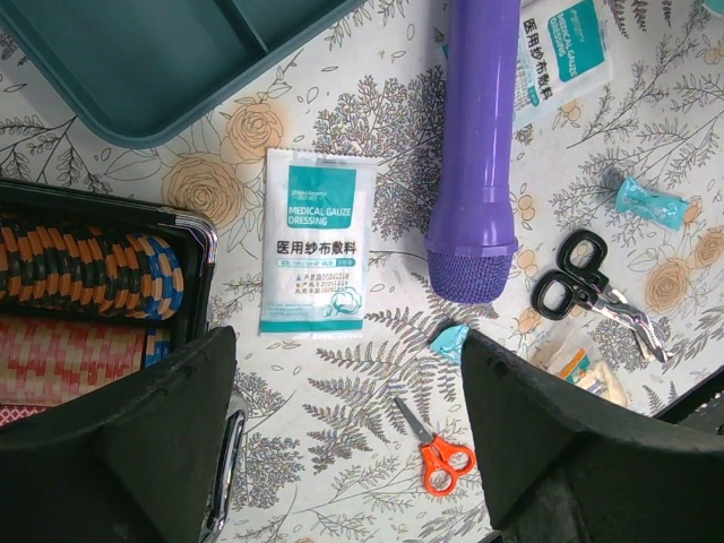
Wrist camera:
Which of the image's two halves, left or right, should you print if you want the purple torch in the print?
right
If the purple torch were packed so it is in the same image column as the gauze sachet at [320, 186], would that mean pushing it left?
yes
